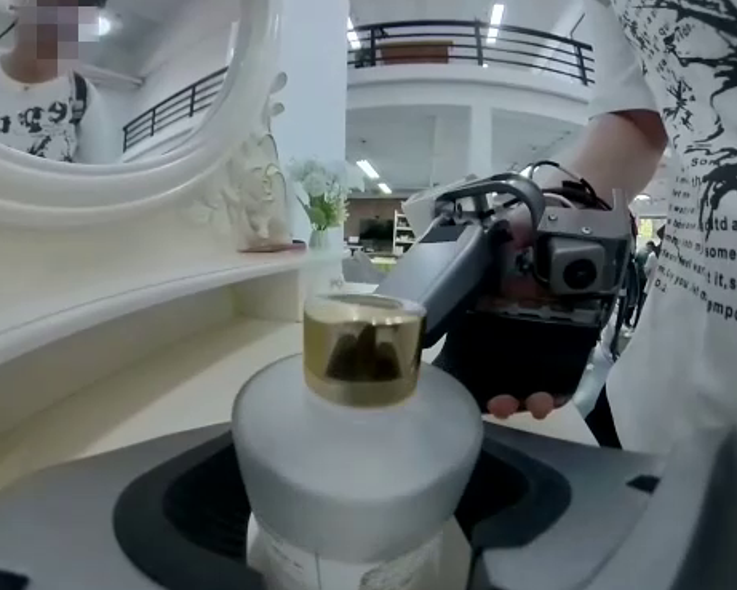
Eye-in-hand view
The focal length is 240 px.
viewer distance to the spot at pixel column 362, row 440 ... 6.4 cm.
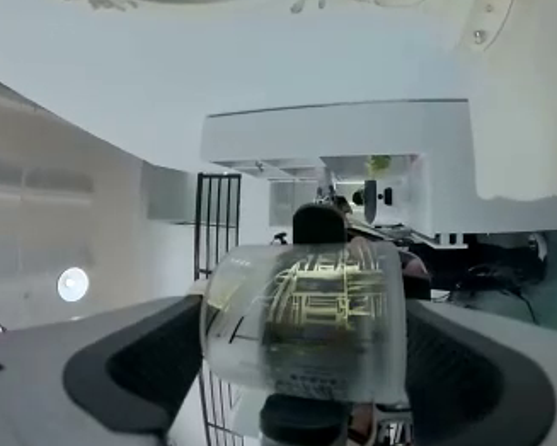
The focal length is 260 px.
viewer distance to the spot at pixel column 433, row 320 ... 8.1 cm.
